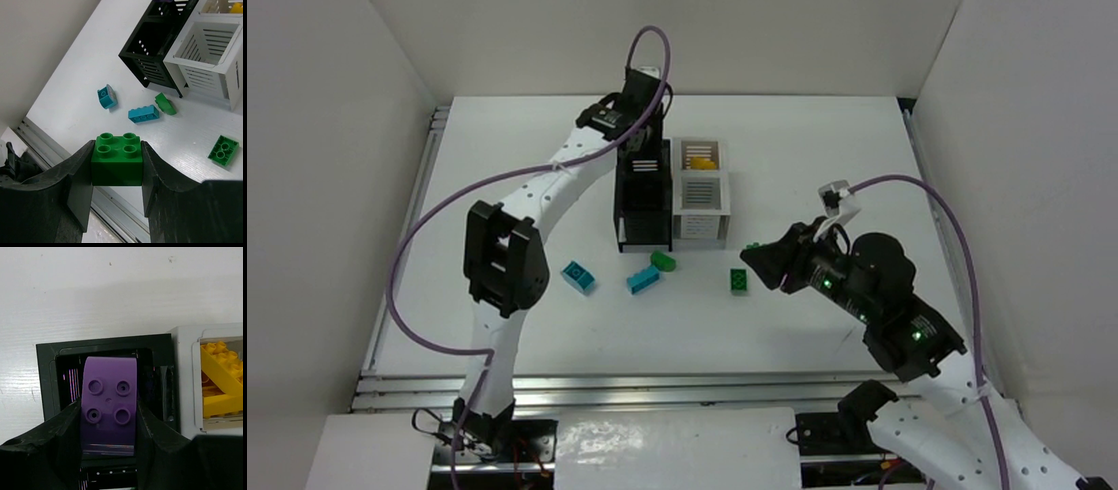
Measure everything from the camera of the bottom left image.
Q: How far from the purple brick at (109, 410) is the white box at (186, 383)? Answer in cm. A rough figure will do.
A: Straight line: 8 cm.
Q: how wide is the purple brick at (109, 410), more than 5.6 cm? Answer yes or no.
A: No
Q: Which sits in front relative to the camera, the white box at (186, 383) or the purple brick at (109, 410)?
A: Looks like the purple brick.
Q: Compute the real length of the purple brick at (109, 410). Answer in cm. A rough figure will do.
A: It measures roughly 6 cm.
